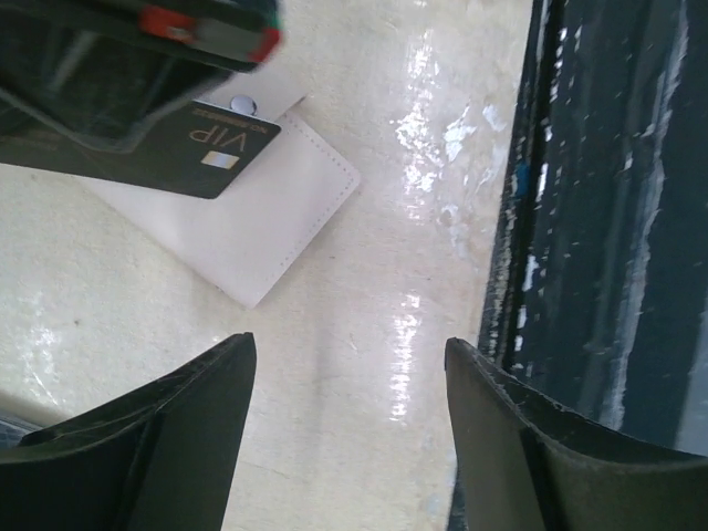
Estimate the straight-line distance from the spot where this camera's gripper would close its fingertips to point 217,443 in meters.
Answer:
0.051

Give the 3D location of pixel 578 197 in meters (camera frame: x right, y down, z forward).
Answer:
(0.113, -0.034, 0.234)

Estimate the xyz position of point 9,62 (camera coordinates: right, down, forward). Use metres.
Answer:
(-0.072, -0.042, 0.101)

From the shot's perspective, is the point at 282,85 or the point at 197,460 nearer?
the point at 197,460

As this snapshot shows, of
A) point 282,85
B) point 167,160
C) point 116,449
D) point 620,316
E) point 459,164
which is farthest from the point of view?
point 620,316

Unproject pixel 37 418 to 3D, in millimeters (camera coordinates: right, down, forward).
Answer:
(-137, 66, 209)

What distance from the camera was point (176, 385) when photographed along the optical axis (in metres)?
0.099

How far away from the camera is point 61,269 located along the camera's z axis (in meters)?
0.202

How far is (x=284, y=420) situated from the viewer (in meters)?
0.229

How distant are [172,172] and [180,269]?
53mm

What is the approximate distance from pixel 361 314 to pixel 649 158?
0.550 ft

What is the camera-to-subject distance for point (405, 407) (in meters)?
0.240

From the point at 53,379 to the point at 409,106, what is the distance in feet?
0.648

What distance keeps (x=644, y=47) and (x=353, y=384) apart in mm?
219

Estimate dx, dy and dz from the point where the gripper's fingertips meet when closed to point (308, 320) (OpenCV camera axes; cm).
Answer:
(-2.0, 0.0, 7.6)

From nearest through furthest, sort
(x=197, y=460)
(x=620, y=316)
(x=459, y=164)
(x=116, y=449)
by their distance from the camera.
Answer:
(x=116, y=449) < (x=197, y=460) < (x=459, y=164) < (x=620, y=316)

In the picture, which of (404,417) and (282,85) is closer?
(282,85)

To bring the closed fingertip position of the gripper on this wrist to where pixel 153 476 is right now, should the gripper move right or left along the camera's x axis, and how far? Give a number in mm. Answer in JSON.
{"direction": "left", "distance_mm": 31}

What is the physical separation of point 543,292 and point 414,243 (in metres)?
0.073

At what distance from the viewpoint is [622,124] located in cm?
23.1

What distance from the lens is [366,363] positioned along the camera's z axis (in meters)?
0.233

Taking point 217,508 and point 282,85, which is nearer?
point 217,508

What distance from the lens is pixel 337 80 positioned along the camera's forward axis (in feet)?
0.692

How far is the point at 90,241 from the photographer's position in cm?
20.3

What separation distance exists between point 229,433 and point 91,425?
0.150 feet

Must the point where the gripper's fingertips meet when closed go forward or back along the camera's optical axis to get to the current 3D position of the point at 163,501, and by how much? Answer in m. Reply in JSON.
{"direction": "back", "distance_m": 0.066}

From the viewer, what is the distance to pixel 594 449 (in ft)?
0.216
